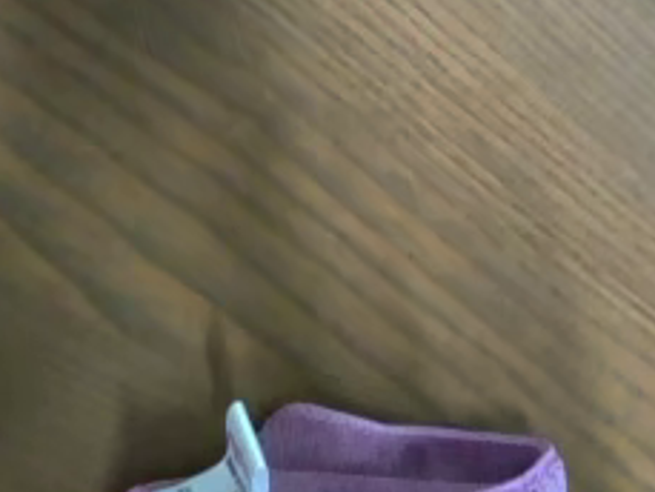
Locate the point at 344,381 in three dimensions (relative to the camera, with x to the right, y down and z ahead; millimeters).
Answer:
(4, 39, 273)

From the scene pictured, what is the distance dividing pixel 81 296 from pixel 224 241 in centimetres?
4.4

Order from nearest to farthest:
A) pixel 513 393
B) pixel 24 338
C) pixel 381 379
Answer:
1. pixel 24 338
2. pixel 381 379
3. pixel 513 393

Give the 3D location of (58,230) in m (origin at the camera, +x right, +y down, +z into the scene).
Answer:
(-0.067, -0.004, 0.224)

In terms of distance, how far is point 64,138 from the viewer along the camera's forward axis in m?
0.227

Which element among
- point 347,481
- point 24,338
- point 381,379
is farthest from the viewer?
point 381,379

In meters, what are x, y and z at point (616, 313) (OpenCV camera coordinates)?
(0.096, 0.024, 0.343)

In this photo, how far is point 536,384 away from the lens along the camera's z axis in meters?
0.318

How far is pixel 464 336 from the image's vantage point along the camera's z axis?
30.1cm

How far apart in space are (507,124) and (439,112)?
29 millimetres

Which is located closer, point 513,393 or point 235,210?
point 235,210

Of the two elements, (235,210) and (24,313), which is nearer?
(24,313)

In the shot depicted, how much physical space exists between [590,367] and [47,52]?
21.0 centimetres

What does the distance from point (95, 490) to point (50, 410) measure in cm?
2.4

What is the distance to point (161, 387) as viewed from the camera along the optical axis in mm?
238

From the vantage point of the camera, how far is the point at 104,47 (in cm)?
23.5

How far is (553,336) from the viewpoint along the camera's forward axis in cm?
32.4

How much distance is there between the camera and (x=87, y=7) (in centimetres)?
23.3

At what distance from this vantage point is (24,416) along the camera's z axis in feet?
0.708

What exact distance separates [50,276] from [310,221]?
80 millimetres

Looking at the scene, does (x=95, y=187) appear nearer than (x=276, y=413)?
Yes

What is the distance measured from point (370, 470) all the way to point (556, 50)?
159 mm

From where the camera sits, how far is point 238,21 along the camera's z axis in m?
0.259
